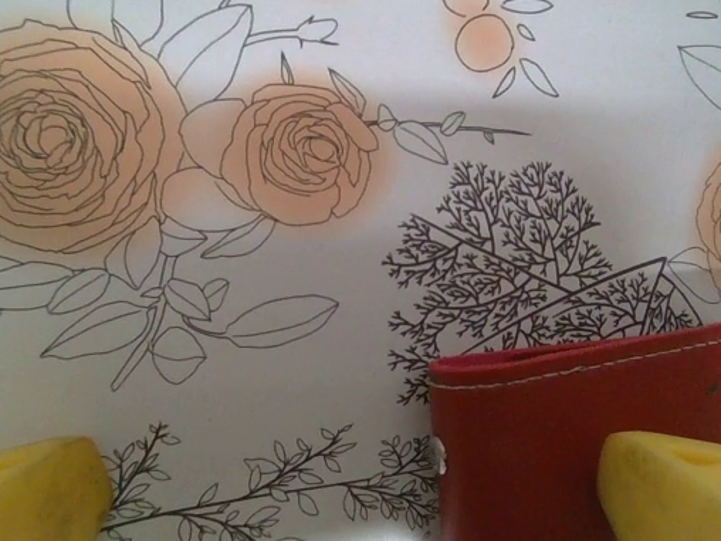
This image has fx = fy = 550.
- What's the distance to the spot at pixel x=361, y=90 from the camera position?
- The depth is 10.3 cm.
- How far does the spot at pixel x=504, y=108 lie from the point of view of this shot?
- 10.9 cm from the camera.
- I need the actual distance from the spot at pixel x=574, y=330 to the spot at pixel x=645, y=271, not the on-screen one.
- About 2.1 cm, straight-line.
